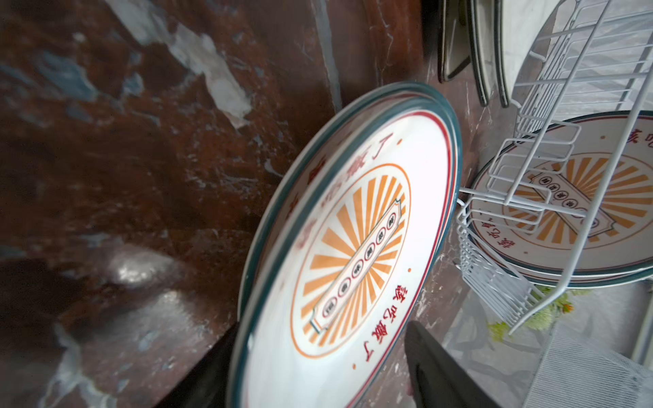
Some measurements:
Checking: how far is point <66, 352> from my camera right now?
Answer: Around 0.08 m.
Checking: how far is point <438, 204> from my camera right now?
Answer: Around 0.20 m.
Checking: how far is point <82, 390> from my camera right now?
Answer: Around 0.08 m.
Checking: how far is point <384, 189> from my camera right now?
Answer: Around 0.14 m.
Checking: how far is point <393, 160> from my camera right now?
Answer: Around 0.13 m.
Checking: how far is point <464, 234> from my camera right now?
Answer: Around 0.32 m.
